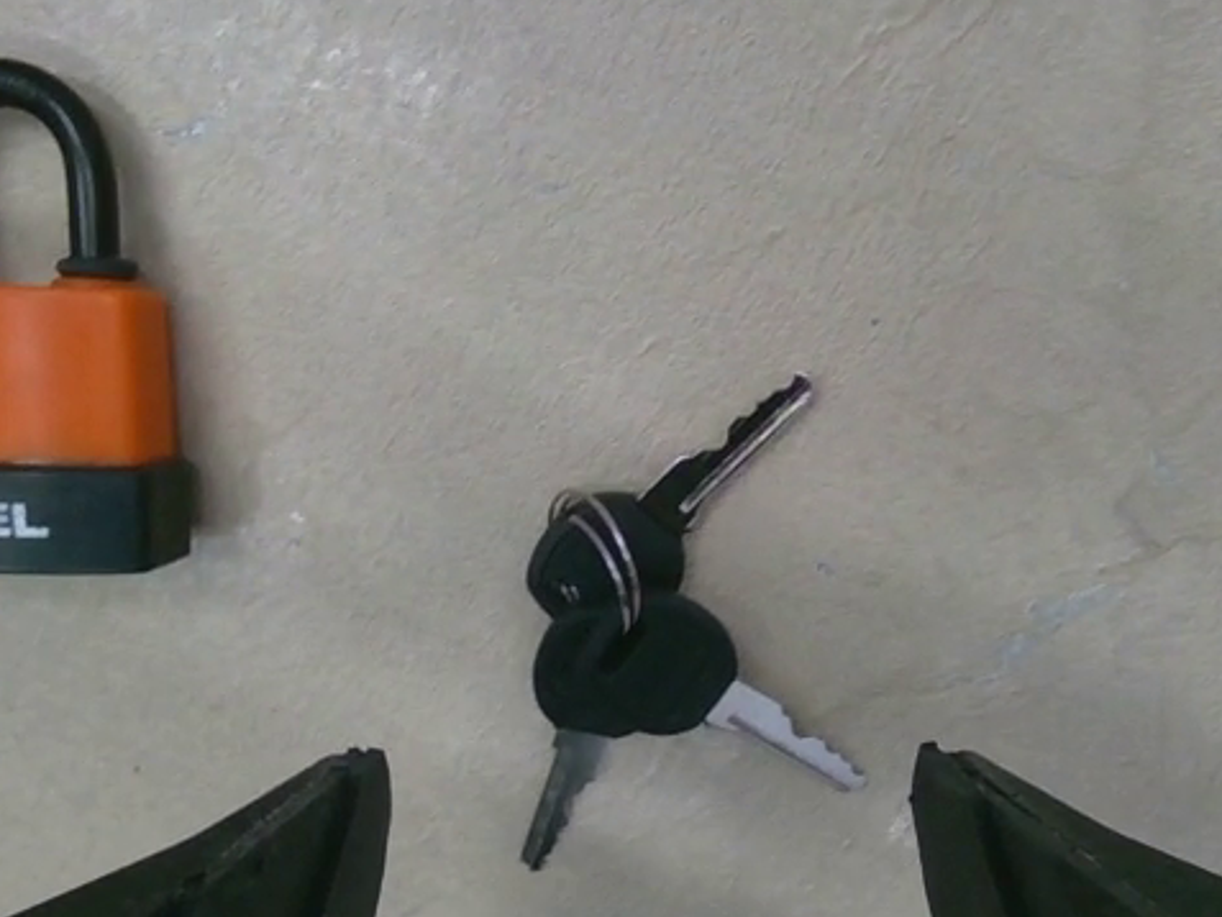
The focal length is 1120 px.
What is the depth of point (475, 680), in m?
0.186
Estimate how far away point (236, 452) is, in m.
0.178
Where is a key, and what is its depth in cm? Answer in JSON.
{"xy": [605, 557], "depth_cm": 16.5}
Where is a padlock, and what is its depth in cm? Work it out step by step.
Position in the image: (19, 472)
Edge pixels: (20, 62), (20, 572)
Apparent size = 572 − 62 = 510 px
Actual size ≈ 7.2 cm
Depth = focal length × actual size / apparent size = 1120 × 7.2 / 510 = 15.8 cm
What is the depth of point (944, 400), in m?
0.169
